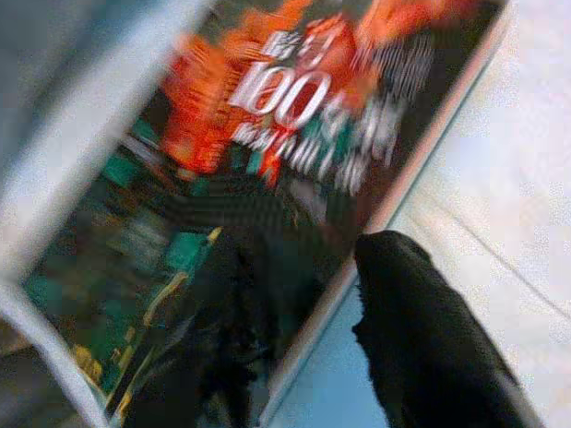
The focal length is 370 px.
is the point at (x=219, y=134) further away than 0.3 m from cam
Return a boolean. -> False
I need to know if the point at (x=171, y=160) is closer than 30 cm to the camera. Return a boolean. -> True
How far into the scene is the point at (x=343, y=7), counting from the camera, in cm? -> 17 cm.
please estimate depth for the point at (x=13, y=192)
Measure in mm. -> 208 mm.
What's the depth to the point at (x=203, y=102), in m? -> 0.19 m.
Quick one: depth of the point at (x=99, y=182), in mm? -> 193 mm.
